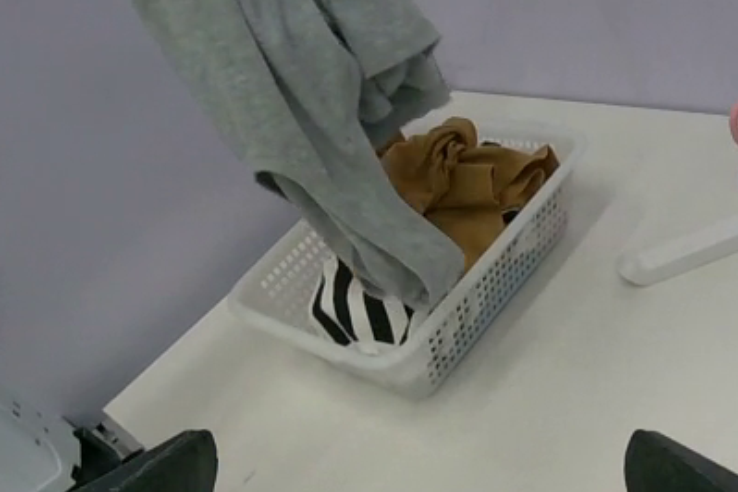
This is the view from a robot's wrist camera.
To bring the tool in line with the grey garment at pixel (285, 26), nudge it left.
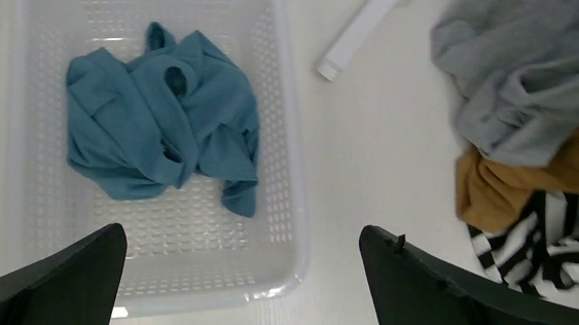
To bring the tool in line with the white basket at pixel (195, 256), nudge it left.
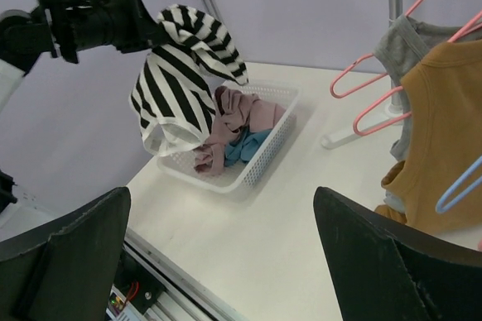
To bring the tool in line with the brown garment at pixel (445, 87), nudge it right.
